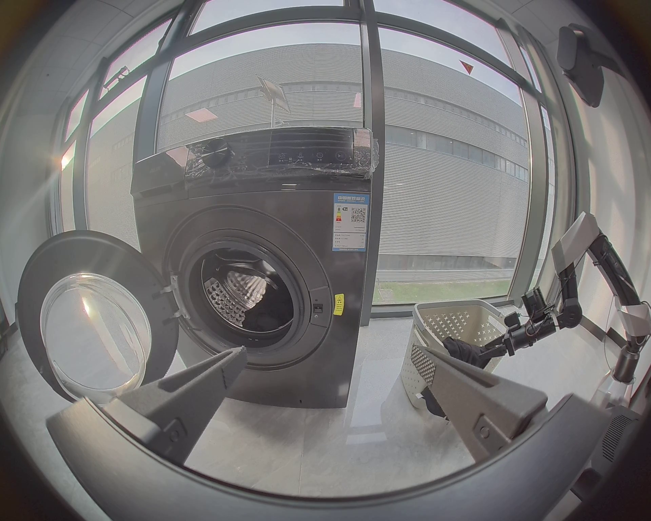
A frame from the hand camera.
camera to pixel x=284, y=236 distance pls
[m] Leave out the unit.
0.336

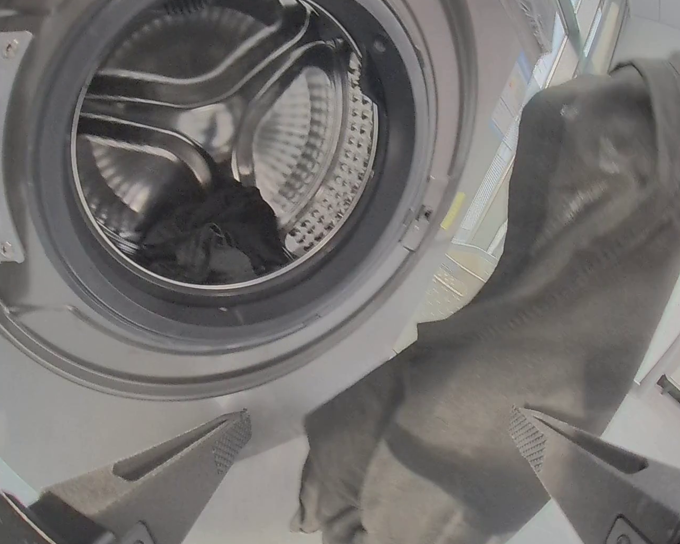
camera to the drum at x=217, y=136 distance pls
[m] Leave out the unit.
0.380

